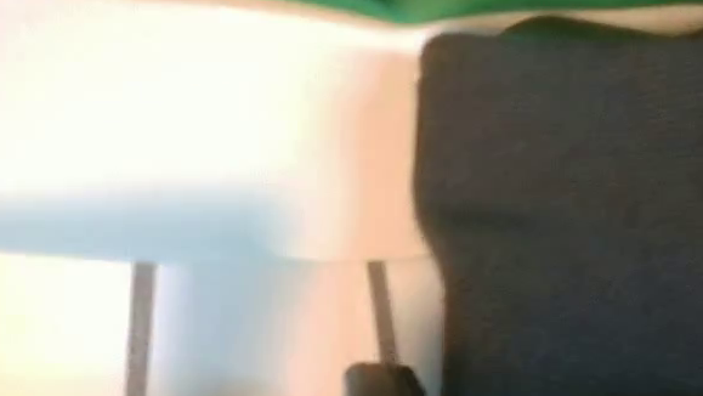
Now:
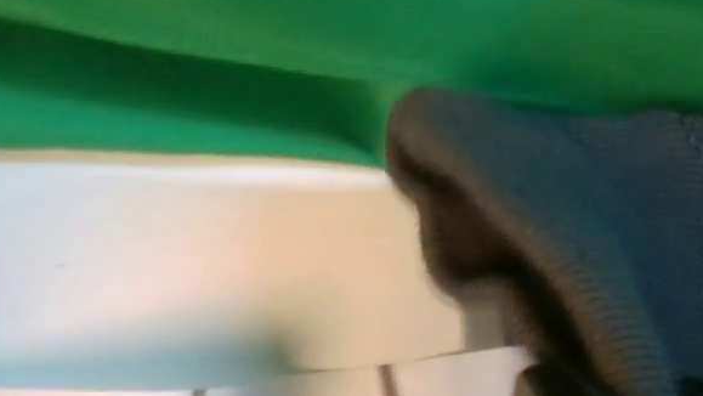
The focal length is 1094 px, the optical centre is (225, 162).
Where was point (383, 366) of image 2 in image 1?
[373, 262]
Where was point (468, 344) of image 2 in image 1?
hidden
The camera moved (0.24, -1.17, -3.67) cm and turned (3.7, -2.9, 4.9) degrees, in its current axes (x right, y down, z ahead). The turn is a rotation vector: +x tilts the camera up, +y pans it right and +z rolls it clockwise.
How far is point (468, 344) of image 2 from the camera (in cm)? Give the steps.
In image 1: hidden, so can't triangulate
Depth by eye ~ 16.9 cm
